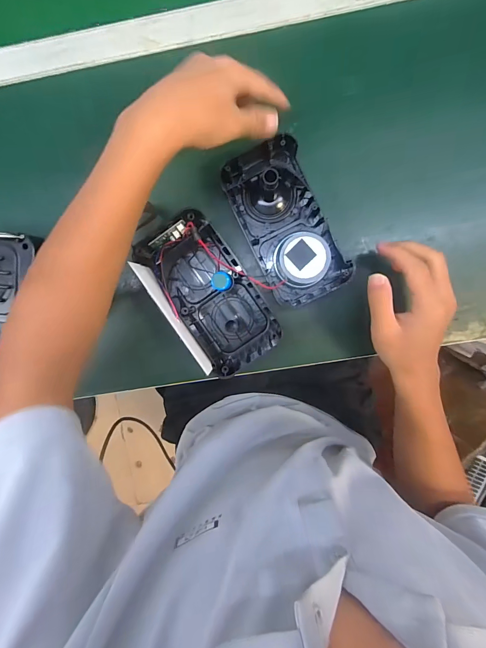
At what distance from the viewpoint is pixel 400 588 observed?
0.181 metres

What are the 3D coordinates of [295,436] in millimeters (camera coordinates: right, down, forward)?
(73, 157, 461)

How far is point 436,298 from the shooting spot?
0.311 meters

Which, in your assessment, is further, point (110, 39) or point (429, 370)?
point (110, 39)

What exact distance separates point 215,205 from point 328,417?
0.382 metres

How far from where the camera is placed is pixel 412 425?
14.59 inches

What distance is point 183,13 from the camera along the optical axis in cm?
37.5

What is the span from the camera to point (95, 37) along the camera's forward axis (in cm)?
38.4

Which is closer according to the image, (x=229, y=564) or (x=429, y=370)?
(x=229, y=564)

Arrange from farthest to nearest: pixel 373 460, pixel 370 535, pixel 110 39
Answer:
pixel 373 460 > pixel 110 39 > pixel 370 535

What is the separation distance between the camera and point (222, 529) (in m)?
0.241

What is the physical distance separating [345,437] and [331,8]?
0.557 meters

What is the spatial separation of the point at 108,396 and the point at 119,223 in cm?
105.2

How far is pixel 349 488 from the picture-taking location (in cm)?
28.9

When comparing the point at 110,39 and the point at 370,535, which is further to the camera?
the point at 110,39

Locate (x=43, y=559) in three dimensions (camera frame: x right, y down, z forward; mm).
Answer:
(-110, 130, 182)

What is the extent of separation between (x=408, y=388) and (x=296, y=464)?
0.150 meters

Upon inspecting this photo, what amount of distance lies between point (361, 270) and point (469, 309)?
143 mm

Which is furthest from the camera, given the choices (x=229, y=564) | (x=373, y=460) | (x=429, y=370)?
(x=373, y=460)

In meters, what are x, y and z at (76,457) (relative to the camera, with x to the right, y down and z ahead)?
(-0.119, 0.095, 0.234)

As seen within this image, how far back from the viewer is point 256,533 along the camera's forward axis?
23.1 centimetres

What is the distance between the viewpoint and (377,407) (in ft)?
1.849

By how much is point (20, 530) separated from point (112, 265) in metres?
0.192
